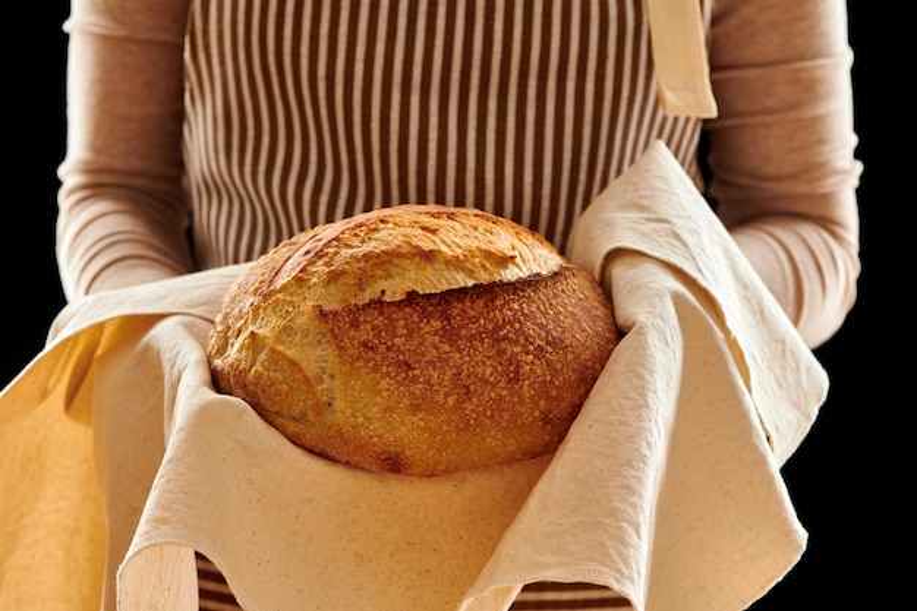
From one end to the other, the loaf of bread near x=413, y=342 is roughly 22.0 centimetres.
